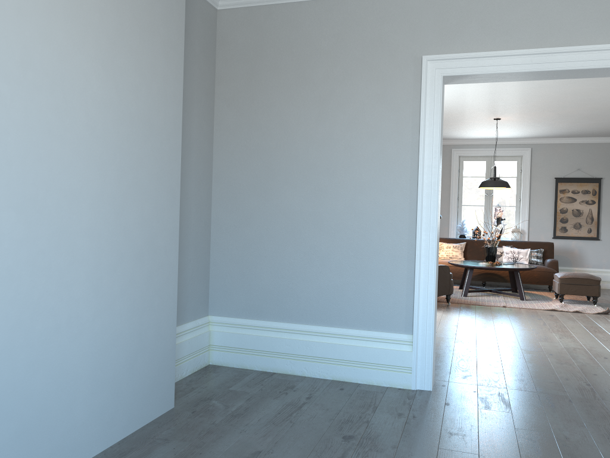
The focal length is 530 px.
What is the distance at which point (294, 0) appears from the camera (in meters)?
3.77

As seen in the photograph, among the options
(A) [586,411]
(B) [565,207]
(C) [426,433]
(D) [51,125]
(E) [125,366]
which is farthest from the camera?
(B) [565,207]

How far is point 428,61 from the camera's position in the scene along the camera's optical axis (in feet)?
11.4

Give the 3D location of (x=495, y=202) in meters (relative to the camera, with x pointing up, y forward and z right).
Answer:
(0.45, 10.21, 3.68)

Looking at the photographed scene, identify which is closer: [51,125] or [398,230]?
[51,125]

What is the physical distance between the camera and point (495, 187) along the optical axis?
8.40 metres

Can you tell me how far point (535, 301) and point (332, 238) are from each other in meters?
5.13

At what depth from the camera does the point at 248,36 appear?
389 centimetres

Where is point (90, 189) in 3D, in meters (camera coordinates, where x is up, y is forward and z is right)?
(0.16, 2.32, -0.94)

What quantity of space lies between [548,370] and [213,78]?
339 centimetres

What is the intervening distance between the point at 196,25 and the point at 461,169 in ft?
25.4

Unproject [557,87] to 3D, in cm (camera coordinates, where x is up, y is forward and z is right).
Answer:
(162, 623, 298)

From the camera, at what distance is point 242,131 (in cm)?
390

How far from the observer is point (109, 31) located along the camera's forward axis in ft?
7.88

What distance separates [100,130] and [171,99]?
0.63 meters

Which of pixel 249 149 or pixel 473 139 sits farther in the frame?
pixel 473 139

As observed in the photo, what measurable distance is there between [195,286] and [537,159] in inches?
323

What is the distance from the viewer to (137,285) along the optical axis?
2673 millimetres

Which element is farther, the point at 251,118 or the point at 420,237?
the point at 251,118

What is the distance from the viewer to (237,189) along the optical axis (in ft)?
12.8

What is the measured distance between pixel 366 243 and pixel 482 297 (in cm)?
484

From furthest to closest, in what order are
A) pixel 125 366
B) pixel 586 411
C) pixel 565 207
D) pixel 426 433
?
pixel 565 207, pixel 586 411, pixel 426 433, pixel 125 366

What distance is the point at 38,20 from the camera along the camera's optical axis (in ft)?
6.61
